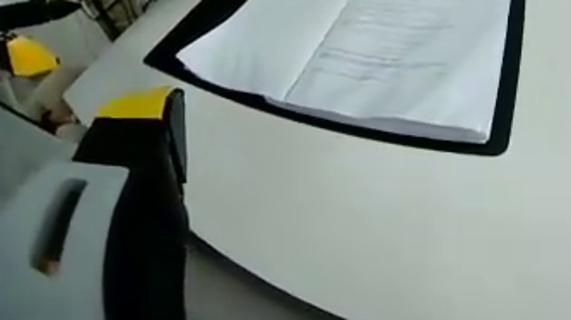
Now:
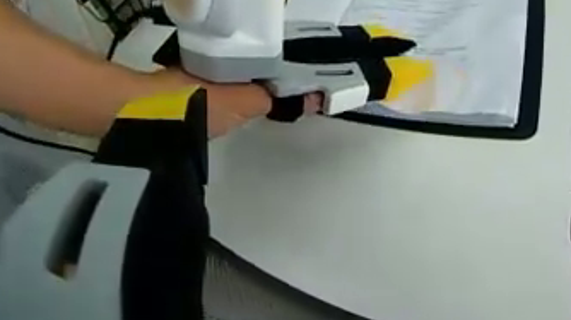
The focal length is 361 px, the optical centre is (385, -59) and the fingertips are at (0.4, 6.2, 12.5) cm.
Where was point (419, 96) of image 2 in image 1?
[398, 109]
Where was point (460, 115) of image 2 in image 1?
[436, 127]
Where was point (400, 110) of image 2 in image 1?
[380, 121]
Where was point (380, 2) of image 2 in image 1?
[366, 17]
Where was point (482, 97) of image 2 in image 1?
[457, 113]
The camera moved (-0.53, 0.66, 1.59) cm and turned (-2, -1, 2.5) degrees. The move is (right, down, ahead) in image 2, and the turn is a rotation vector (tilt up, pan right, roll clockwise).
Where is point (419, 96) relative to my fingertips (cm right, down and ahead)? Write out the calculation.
In image 1: (398, 109)
Lens distortion: too large to triangulate
Depth ≈ 25.2 cm
Right of the camera ≈ 2.6 cm
Down from the camera ≈ 11.6 cm
From the fingertips = (right, down, depth) - fingertips = (2.6, 11.6, 25.2) - (0.4, 6.2, 12.5) = (2.2, 5.4, 12.7) cm
Is that point where the fingertips would close? no
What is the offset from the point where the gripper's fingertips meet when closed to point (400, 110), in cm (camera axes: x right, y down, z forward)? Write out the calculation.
In image 1: (380, 121)
Lens distortion: too large to triangulate
Depth ≈ 25.1 cm
Right of the camera ≈ 1.2 cm
Down from the camera ≈ 12.7 cm
From the fingertips = (right, down, depth) - fingertips = (1.2, 12.7, 25.1) - (0.4, 6.2, 12.5) = (0.8, 6.5, 12.6) cm
Is that point where the fingertips would close? no
